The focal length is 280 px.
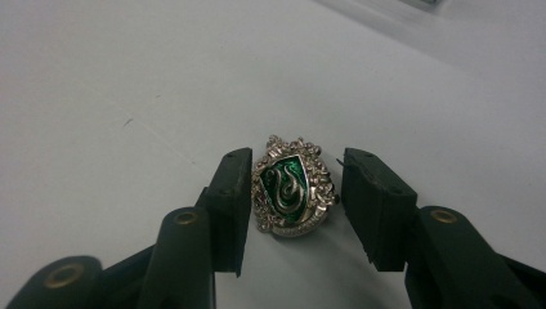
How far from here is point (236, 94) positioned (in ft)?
0.445

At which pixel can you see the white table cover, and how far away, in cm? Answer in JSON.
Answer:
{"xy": [129, 77], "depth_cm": 14.8}

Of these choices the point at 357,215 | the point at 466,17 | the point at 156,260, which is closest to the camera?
the point at 156,260

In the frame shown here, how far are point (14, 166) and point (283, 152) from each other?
0.433 ft

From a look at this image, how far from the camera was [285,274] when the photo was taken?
10.3 centimetres

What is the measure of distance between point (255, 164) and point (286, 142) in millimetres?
21

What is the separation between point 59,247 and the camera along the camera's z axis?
0.383 feet

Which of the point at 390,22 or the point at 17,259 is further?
the point at 390,22

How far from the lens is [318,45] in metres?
0.141

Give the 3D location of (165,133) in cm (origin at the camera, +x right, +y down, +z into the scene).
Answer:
(-5.1, -1.0, 13.2)

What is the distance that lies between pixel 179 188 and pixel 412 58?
0.405 feet

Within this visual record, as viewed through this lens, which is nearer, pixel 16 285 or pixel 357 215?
pixel 357 215

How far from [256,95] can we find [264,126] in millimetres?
17

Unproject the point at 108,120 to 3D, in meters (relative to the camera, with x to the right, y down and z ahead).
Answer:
(-0.081, -0.017, 0.139)

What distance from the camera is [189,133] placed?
131mm

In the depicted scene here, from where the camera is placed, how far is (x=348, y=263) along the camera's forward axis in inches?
4.03

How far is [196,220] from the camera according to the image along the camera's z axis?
0.065 meters

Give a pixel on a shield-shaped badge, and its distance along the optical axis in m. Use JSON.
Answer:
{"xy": [292, 187], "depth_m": 0.103}

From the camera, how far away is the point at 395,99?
0.411 feet
